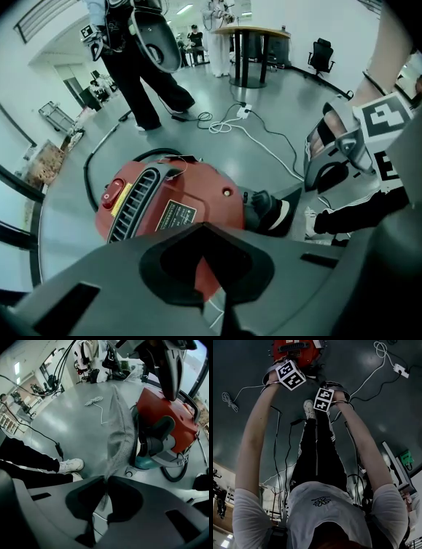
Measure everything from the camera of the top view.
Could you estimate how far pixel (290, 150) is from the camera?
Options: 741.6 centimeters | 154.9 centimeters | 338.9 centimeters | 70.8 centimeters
70.8 centimeters
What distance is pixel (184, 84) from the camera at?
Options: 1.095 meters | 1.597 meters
1.597 meters
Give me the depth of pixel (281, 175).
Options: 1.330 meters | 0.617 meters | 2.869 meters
0.617 meters
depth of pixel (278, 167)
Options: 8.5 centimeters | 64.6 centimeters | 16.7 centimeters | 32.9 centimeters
64.6 centimeters
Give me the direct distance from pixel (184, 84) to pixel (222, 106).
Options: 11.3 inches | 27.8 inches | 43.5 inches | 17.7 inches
43.5 inches
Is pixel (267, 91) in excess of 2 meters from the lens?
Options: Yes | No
No
